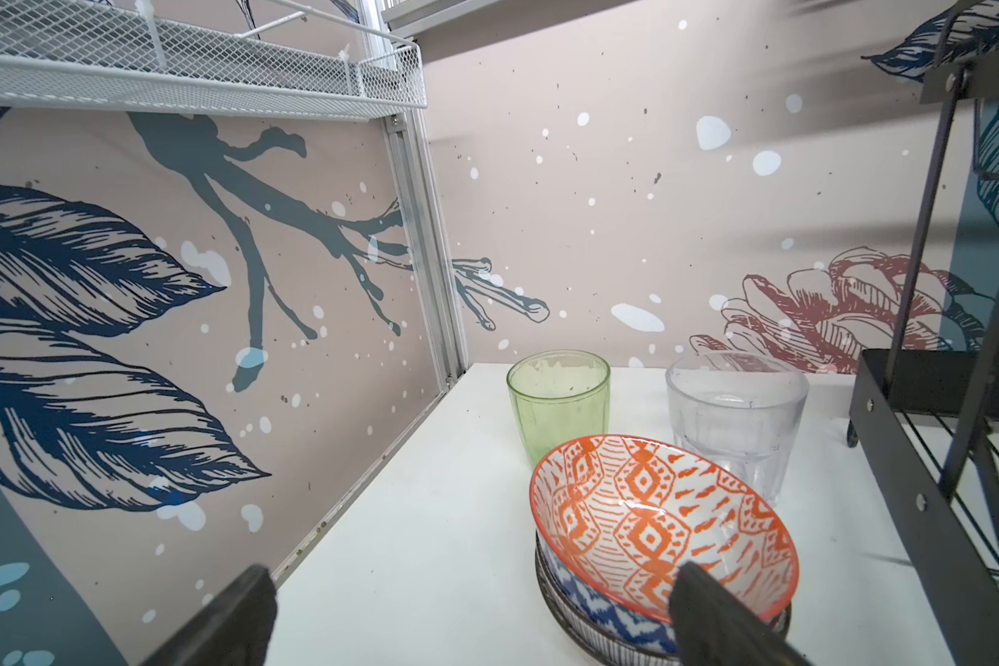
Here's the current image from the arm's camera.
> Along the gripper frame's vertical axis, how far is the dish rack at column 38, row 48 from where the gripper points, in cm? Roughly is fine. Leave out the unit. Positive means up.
12
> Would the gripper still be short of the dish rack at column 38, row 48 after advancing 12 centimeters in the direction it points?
Yes.
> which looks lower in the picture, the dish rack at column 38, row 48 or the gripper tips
The gripper tips.
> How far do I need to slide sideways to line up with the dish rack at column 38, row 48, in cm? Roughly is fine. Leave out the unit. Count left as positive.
21
